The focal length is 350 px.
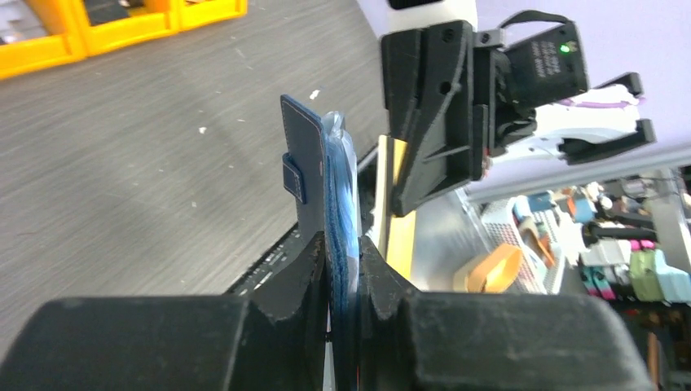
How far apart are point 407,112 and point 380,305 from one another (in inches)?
6.13

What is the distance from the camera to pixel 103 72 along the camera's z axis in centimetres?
41.5

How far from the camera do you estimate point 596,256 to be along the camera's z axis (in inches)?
158.72

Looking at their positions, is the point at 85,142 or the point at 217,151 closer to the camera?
the point at 85,142

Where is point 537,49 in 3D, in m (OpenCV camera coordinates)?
(0.144, -0.111, 0.261)

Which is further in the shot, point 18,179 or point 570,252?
point 570,252

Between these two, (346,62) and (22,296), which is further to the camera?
(346,62)

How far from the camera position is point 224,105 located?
1.692ft

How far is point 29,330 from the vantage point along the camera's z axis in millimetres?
33

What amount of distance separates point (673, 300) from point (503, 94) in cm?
490.5

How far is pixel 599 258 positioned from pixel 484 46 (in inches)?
189.68

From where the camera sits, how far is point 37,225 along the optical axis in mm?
347

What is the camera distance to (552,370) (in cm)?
3.0

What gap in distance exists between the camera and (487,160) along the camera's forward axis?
0.776 feet

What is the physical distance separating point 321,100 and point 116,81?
13.07 inches

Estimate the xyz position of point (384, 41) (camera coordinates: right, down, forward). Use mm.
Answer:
(25, -103, 230)

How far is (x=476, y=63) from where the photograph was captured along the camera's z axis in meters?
0.229

